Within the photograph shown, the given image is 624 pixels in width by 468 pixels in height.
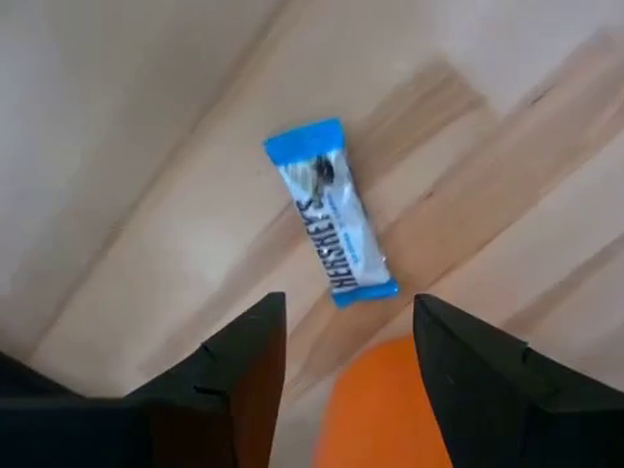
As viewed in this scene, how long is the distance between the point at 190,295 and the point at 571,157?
0.198m

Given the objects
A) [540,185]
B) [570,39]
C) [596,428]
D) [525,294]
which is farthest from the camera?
[525,294]

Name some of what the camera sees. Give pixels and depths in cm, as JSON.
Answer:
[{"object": "blue-and-white wrapped candy", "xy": [329, 233], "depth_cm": 19.6}]

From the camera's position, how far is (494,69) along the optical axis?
0.172 m

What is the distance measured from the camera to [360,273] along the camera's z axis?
0.672 ft

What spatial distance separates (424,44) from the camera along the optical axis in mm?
169

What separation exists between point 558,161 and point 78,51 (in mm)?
213

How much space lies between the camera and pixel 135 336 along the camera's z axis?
0.242 metres

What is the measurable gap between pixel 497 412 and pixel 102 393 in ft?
0.868

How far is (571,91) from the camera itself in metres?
0.175

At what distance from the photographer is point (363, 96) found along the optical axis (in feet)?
0.587

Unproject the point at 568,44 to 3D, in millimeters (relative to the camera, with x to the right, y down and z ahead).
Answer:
(103, -76, 167)

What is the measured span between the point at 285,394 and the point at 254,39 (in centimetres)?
19.7

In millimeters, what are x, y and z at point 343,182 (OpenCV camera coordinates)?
(14, -22, 185)

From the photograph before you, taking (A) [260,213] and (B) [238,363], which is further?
(A) [260,213]

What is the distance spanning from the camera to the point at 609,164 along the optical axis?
0.188 meters

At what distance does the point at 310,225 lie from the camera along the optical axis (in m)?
0.196

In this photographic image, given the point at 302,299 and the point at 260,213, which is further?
the point at 302,299
